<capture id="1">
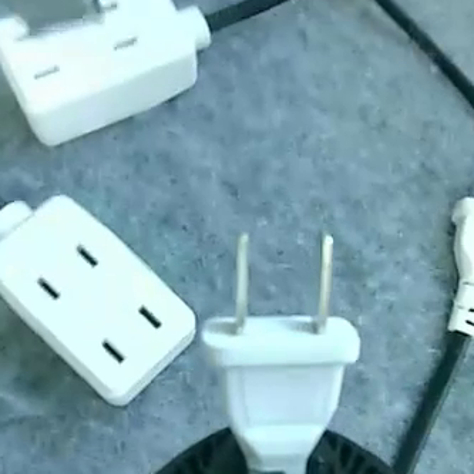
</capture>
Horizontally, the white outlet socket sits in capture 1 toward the left.
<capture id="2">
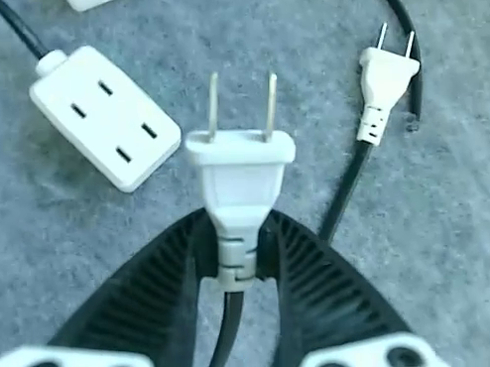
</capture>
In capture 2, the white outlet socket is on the left.
